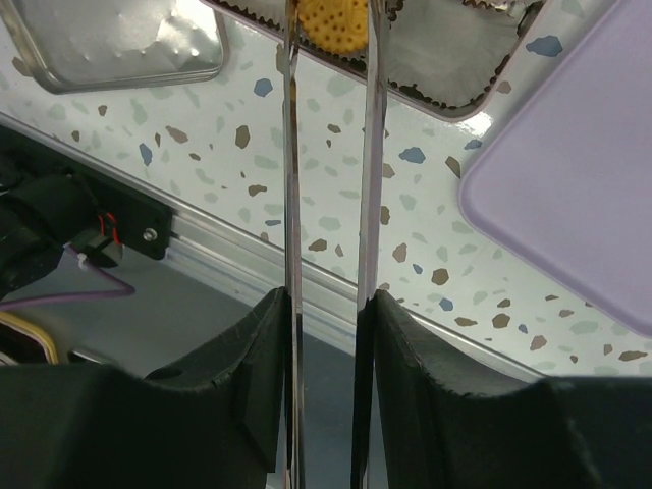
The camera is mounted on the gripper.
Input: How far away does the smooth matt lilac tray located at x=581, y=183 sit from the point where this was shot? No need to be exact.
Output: About 27 centimeters
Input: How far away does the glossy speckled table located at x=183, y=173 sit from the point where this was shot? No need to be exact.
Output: About 36 centimeters
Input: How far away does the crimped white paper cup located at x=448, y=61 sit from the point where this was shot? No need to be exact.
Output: About 24 centimeters
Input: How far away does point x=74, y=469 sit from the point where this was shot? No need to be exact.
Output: About 3 centimeters
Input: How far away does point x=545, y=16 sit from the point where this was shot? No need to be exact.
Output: About 23 centimeters
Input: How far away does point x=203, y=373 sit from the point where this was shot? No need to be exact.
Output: About 7 centimeters
